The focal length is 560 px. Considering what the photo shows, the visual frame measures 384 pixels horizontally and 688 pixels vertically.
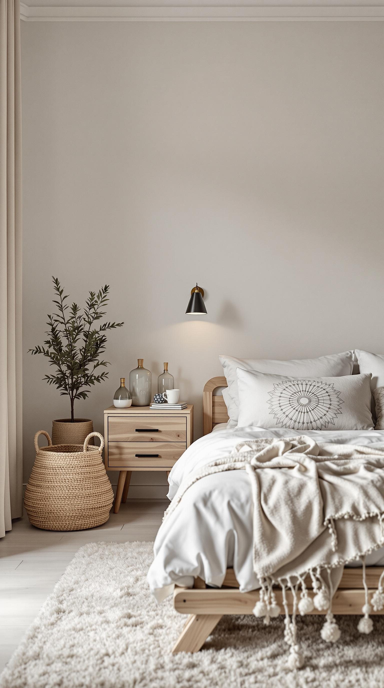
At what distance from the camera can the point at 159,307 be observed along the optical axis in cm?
368

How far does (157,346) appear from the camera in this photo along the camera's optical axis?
3.68 metres

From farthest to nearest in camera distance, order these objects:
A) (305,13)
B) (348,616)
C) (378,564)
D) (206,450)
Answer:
(305,13), (206,450), (348,616), (378,564)

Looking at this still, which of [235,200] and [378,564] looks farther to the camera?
[235,200]

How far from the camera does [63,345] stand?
12.1 feet

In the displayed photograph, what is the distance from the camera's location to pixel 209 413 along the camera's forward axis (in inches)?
141

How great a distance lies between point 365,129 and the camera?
144 inches

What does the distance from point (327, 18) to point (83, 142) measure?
178cm

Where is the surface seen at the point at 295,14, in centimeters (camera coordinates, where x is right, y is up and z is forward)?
(67, 213, 361)

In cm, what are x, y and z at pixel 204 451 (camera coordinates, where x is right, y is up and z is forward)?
(5, -47, 246)

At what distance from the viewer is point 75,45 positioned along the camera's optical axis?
12.0 ft

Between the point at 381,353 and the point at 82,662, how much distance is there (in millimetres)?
2658

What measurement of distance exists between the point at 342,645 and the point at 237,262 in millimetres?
2410

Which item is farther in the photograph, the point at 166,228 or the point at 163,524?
the point at 166,228

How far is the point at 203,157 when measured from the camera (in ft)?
12.0

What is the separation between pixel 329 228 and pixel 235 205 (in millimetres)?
634

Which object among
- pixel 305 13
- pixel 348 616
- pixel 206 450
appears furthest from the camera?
pixel 305 13

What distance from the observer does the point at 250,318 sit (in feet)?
12.0

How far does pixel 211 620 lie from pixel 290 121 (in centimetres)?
307

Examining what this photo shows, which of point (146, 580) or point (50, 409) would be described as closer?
point (146, 580)

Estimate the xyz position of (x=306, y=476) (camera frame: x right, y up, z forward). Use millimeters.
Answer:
(360, -418, 1765)

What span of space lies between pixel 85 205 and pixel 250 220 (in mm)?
1085

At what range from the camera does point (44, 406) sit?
12.1 ft
